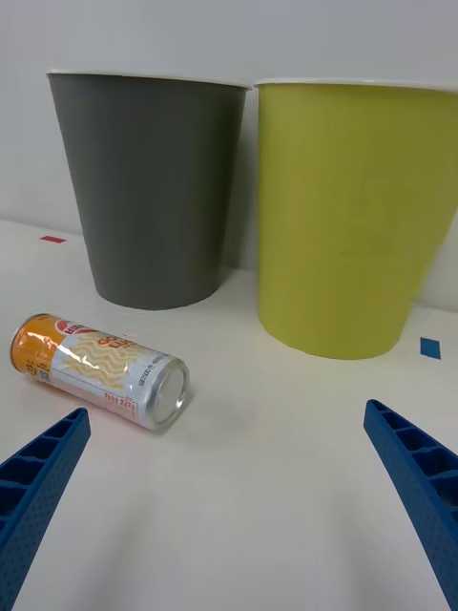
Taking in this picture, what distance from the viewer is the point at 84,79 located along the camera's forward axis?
0.303 metres

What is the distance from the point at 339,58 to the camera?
15.22 inches

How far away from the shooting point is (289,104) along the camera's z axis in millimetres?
274

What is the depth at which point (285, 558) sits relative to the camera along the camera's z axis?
19.9cm

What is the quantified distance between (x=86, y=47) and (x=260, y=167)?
327mm

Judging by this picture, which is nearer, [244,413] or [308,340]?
[244,413]

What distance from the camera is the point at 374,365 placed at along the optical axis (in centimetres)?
35.8

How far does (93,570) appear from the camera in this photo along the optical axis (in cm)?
18.8

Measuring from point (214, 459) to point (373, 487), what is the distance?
0.345 ft

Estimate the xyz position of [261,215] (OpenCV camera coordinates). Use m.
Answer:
(0.033, -0.087, 0.358)

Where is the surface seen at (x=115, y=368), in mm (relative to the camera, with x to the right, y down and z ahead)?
(-76, 43, 254)

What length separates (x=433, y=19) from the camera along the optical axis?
34.8cm

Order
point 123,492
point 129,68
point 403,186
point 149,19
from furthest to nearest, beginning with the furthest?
point 129,68, point 149,19, point 403,186, point 123,492

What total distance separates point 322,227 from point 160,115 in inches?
6.55

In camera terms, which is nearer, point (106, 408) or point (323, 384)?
point (106, 408)

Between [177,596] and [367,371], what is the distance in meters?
0.242

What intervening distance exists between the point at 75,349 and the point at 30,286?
23.7 cm

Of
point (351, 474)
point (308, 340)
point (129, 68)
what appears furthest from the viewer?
point (129, 68)

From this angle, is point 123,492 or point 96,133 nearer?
point 123,492

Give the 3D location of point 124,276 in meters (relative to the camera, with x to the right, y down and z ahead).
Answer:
(-0.112, -0.033, 0.407)

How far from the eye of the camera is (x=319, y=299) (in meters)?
0.337

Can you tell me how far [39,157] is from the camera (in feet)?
1.929

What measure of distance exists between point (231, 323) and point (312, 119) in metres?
0.217
